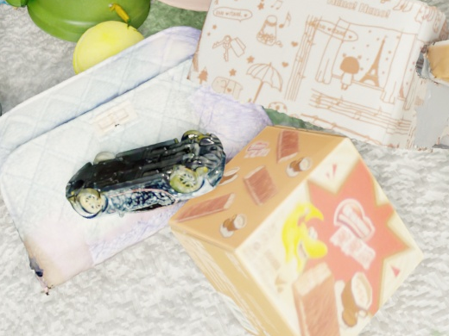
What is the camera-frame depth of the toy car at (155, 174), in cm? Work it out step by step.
Opposite edges: (69, 203), (225, 154)
True size across the view: about 10.1 cm
Size in pixels = sqrt((225 - 69)^2 + (203 - 154)^2) = 164 px
Focal length: about 790 px
Depth = focal length * true size / size in pixels = 790 * 10.1 / 164 = 48.7 cm
